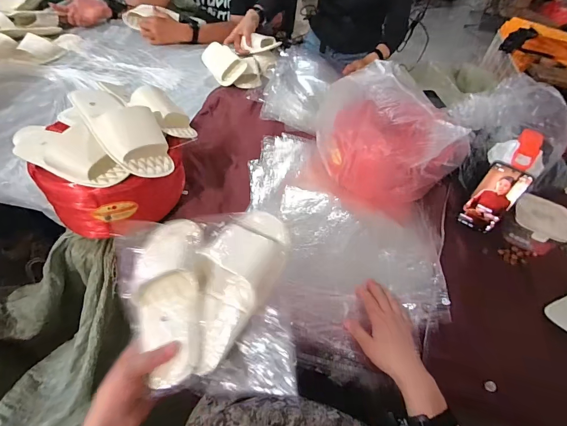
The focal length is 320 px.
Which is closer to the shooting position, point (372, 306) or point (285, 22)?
point (372, 306)

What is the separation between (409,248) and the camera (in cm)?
62.6

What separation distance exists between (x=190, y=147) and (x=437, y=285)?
25.84 inches

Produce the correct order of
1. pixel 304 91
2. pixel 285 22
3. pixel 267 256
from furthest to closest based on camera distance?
pixel 285 22
pixel 304 91
pixel 267 256

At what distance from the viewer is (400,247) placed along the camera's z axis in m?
0.626

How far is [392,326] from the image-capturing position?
0.498 m

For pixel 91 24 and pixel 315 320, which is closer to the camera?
pixel 315 320

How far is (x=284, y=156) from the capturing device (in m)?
0.752

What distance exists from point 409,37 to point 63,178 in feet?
5.243

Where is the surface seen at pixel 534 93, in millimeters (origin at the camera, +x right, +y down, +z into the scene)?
(619, -295, 782)

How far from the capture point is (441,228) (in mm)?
710

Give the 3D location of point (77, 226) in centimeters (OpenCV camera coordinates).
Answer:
(-40.6, 2.6, 62.4)

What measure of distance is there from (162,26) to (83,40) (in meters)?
0.282

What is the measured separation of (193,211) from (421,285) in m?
0.487

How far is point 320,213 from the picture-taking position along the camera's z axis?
65.2cm

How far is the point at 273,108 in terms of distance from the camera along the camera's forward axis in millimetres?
887

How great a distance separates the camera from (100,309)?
0.583m

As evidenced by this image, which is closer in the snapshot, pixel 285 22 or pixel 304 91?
pixel 304 91

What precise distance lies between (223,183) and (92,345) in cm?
41.1

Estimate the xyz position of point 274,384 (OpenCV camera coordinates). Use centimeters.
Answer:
(-1.1, 20.8, 38.6)

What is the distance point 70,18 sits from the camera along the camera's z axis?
1.178 m

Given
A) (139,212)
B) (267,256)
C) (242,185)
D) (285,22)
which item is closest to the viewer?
(267,256)

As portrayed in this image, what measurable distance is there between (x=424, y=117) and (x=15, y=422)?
921 mm
